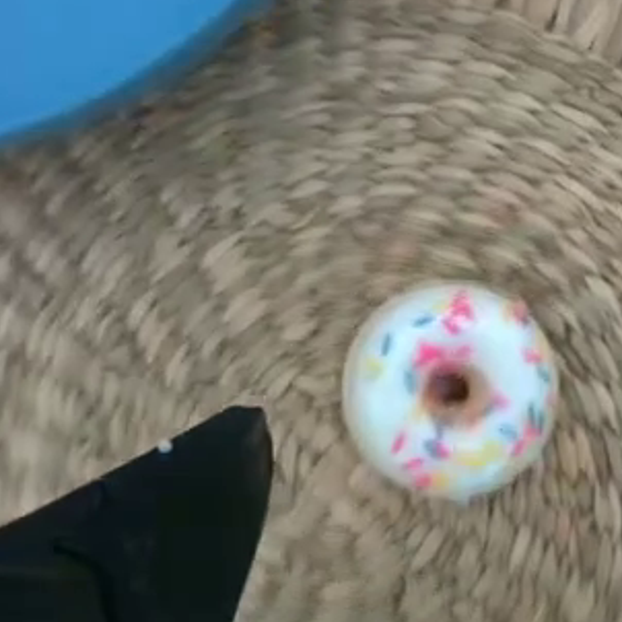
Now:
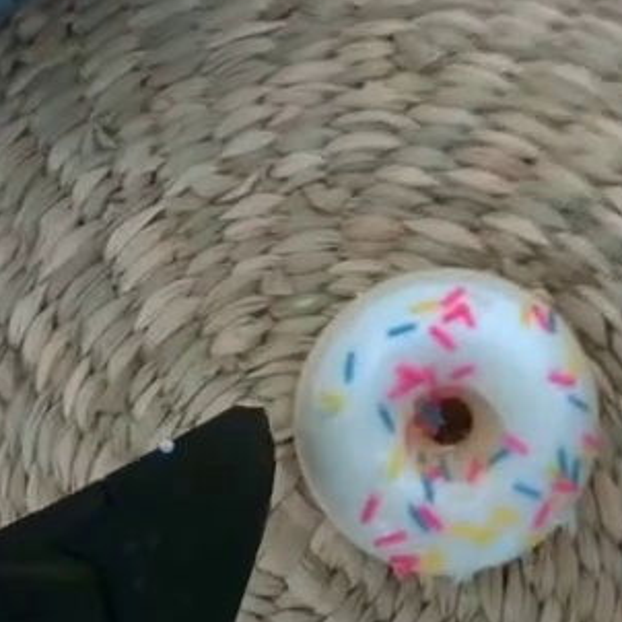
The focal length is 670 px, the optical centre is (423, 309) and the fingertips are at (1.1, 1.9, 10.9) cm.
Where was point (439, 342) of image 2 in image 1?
[448, 330]
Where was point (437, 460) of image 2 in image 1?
[445, 412]
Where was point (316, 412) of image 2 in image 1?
[361, 379]
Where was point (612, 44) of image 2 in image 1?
[573, 125]
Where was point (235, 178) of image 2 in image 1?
[298, 214]
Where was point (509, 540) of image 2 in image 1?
[495, 468]
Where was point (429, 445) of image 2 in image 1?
[439, 403]
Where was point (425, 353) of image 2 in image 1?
[438, 337]
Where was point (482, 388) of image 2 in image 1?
[477, 363]
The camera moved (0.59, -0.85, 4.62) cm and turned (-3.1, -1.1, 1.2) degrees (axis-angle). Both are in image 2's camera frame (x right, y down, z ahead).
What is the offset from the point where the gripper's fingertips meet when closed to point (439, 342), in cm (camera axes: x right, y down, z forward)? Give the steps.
Match in image 1: (448, 330)
Lens distortion: small
Without the rotation = (448, 330) rotated by (3.1, 1.1, -1.2) degrees = (461, 293)
Parallax in y = 293 - 342 = -49 px
Pixels from centre = 293 - 309 = -16 px
Depth = (focal length · move down - pixels from centre · move ahead) / parallax = (670 · (-0.85) - (-16) · 4.62) / (-49) = (-569.5 - (-73.92)) / (-49) = -495.58 / (-49) = 10.1 cm
Right of the camera = (x - centre x) · depth / focal length = (439 - 423) · 10.1 / 670 = 0.2 cm
Down from the camera = (y - centre y) · depth / focal length = (342 - 309) · 10.1 / 670 = 0.5 cm
Offset = (right, down, depth) - fingertips = (0.2, 0.5, 10.1) - (1.1, 1.9, 10.9) = (-0.9, -1.4, -0.8) cm
Would the fingertips close on that exact spot? maybe
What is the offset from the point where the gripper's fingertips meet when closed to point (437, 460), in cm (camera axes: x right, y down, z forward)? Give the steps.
Match in image 1: (445, 412)
Lens distortion: small
Without the rotation = (445, 412) rotated by (3.1, 1.1, -1.2) degrees = (459, 375)
Parallax in y = 375 - 460 = -85 px
Pixels from centre = 375 - 309 = 66 px
Depth = (focal length · move down - pixels from centre · move ahead) / parallax = (670 · (-0.85) - 66 · 4.62) / (-85) = (-569.5 - 304.92) / (-85) = -874.42 / (-85) = 10.3 cm
Right of the camera = (x - centre x) · depth / focal length = (437 - 423) · 10.3 / 670 = 0.2 cm
Down from the camera = (y - centre y) · depth / focal length = (460 - 309) · 10.3 / 670 = 2.3 cm
Offset = (right, down, depth) - fingertips = (0.2, 2.3, 10.3) - (1.1, 1.9, 10.9) = (-0.9, 0.4, -0.6) cm
Would the fingertips close on that exact spot? yes
